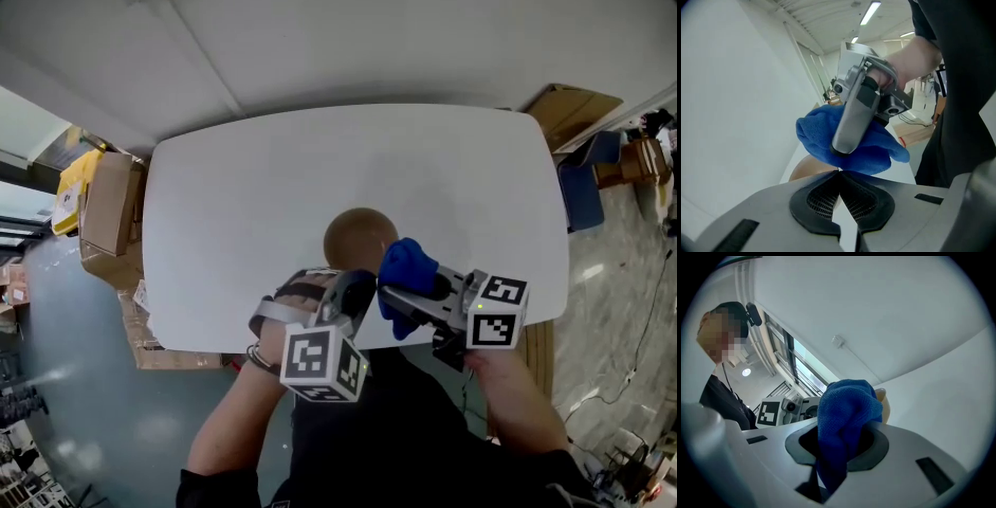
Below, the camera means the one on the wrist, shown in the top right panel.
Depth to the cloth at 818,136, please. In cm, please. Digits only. 10.8
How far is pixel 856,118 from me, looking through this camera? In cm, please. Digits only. 10.1
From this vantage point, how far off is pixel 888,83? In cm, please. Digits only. 13.1
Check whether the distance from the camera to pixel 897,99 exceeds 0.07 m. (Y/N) Y
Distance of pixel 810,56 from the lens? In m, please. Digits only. 2.665
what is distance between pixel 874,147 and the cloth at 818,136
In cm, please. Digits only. 7.9
